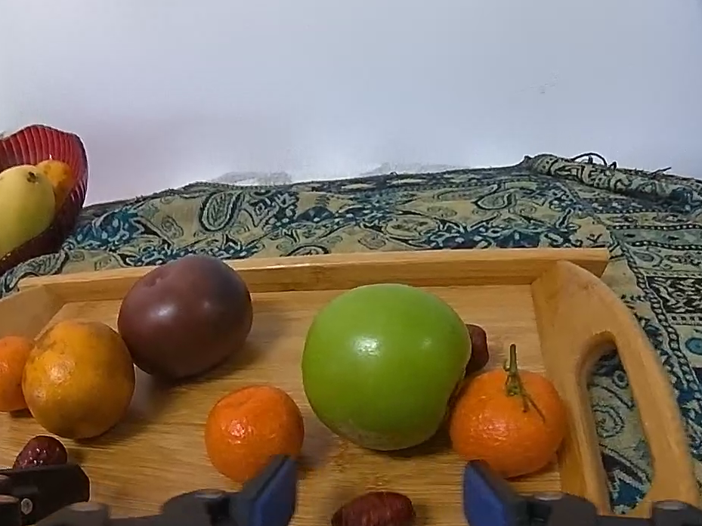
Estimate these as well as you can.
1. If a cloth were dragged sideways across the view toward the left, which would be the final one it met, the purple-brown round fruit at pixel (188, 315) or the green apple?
the purple-brown round fruit
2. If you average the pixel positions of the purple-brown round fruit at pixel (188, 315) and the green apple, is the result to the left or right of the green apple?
left
